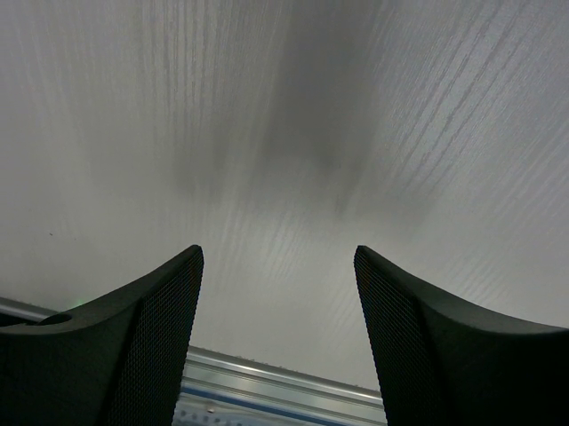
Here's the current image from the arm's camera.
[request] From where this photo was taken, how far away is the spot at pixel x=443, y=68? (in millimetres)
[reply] I'd say 121 mm.
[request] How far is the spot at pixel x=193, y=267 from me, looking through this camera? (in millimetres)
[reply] Looks like 135 mm.
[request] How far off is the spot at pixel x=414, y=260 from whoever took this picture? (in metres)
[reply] It's 0.178 m away.
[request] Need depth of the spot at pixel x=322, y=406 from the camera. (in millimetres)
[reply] It's about 290 mm away.
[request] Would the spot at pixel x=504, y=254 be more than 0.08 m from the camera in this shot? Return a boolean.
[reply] True
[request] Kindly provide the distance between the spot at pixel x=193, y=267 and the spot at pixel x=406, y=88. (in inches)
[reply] Around 4.1 in.
